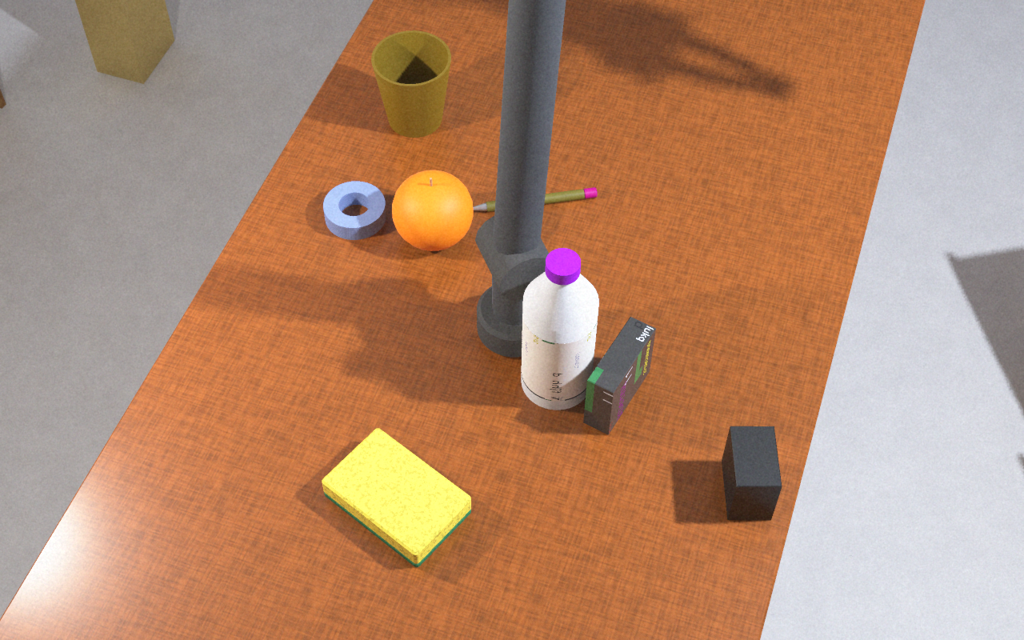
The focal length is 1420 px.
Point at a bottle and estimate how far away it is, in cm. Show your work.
Location: (558, 333)
Endpoints: (522, 327), (596, 331)
Size in pixels = √((596 − 522)² + (331 − 327)²) = 74 px
Physical size ≈ 6.5 cm
Depth = focal length × physical size ÷ size in pixels = 1420 × 6.5 ÷ 74 = 124.7 cm
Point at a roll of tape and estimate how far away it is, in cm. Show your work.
Location: (354, 223)
Endpoints: (324, 214), (385, 207)
Size in pixels = √((385 − 324)² + (214 − 207)²) = 61 px
Physical size ≈ 6.2 cm
Depth = focal length × physical size ÷ size in pixels = 1420 × 6.2 ÷ 61 = 144.3 cm
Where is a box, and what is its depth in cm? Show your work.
Location: (618, 375)
Endpoints: (587, 424), (650, 326)
Size in pixels = √((650 − 587)² + (424 − 326)²) = 117 px
Physical size ≈ 10.8 cm
Depth = focal length × physical size ÷ size in pixels = 1420 × 10.8 ÷ 117 = 131.1 cm
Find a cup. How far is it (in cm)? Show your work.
Location: (412, 67)
Endpoints: (411, 30), (411, 137)
Size in pixels = 137 − 30 = 107 px
Physical size ≈ 11.2 cm
Depth = focal length × physical size ÷ size in pixels = 1420 × 11.2 ÷ 107 = 148.6 cm
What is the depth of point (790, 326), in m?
1.39
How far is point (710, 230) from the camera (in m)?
1.46
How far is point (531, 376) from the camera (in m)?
1.30
